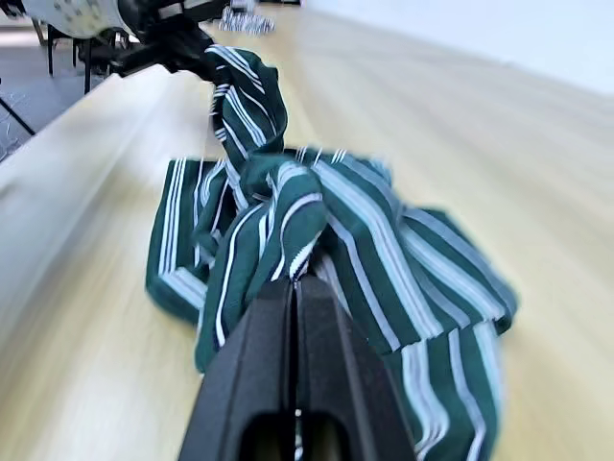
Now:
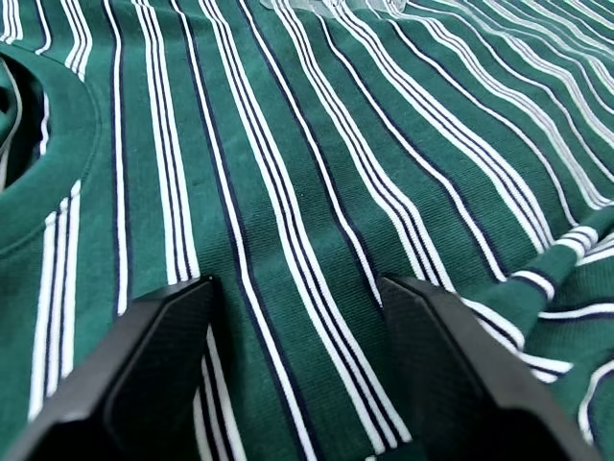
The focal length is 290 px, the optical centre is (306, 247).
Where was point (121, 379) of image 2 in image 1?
on the gripper
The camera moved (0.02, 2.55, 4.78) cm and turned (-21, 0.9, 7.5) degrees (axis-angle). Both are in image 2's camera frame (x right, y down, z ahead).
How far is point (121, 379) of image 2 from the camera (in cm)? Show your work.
Same point in image 1: it moves with the camera, so can't triangulate
Depth ~ 5.5 cm
